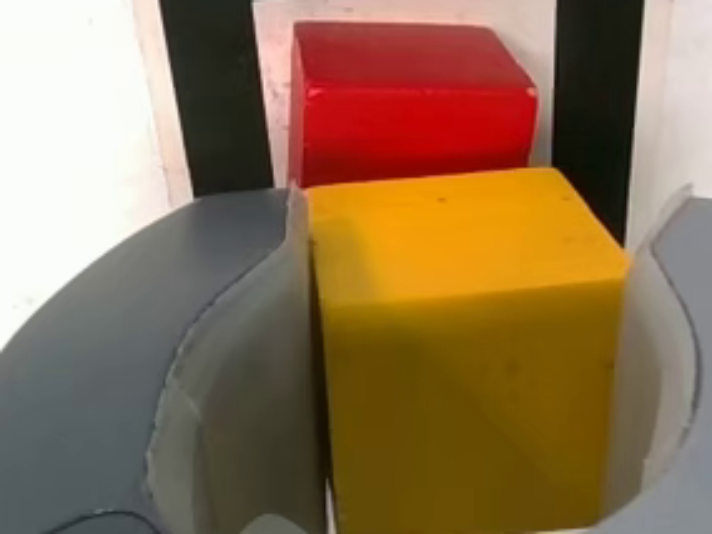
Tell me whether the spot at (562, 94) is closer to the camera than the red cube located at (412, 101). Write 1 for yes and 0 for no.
0
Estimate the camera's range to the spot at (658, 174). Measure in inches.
8.8 inches, roughly.
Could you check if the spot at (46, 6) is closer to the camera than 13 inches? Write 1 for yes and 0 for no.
1
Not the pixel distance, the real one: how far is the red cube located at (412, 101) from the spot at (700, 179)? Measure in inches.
Close to 3.6 inches.
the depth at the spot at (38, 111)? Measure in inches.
I'd estimate 7.9 inches.
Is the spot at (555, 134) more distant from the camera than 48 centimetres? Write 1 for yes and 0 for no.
0
